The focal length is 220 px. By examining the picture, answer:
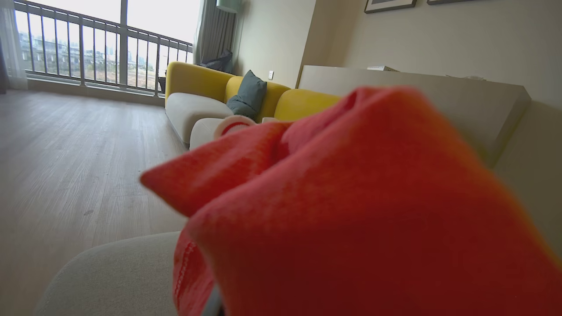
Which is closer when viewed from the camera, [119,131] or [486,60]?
[486,60]

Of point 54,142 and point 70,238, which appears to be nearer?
point 70,238

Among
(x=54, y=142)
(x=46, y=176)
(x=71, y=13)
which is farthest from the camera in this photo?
(x=71, y=13)

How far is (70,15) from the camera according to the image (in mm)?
2206

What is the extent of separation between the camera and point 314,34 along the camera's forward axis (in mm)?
1772

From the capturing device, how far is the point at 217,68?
9.369 ft

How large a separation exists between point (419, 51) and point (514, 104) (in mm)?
691

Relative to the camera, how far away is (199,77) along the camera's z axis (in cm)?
221.1

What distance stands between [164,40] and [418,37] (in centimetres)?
283.4

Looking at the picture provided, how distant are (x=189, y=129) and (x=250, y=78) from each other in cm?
61.5

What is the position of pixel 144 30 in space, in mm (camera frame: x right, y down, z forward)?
(-1665, -1560, 2595)

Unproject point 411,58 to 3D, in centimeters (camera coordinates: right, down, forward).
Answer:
(79.6, -60.9, 131.3)

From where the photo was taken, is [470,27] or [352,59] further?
[352,59]

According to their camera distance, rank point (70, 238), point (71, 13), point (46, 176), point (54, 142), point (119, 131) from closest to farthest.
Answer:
1. point (70, 238)
2. point (46, 176)
3. point (54, 142)
4. point (119, 131)
5. point (71, 13)

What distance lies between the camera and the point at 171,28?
272.8 centimetres

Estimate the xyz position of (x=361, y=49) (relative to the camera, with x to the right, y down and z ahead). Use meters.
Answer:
(0.600, -0.807, 1.608)

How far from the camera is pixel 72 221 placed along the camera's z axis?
764mm

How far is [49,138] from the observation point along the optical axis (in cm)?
129.8

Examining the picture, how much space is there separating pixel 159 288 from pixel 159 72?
10.546 ft

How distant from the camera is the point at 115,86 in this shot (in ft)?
8.567

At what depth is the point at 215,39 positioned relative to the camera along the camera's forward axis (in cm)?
288.1

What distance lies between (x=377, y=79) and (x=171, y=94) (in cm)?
183.9

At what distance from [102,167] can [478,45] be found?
2.030 meters
